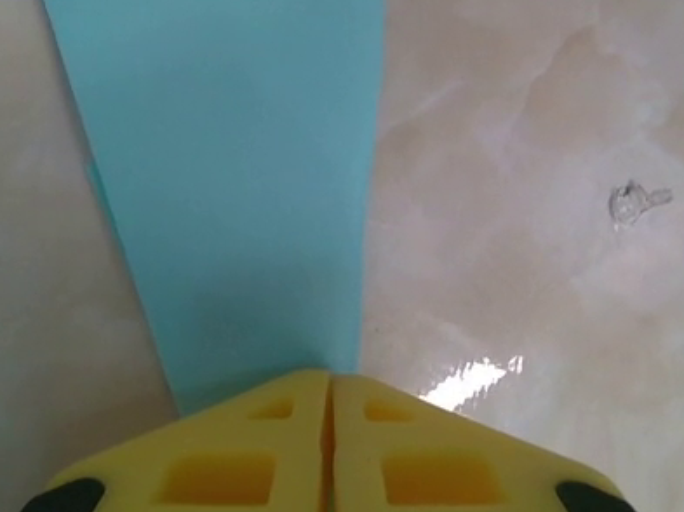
How far forward along the tool axis does the paper plane @ [234, 53] sit relative to the gripper's fingertips? Roughly is fine.
20 mm
State the lateral offset of the paper plane @ [234, 53] with respect to the gripper tips. Roughly is fine.
left by 13 mm
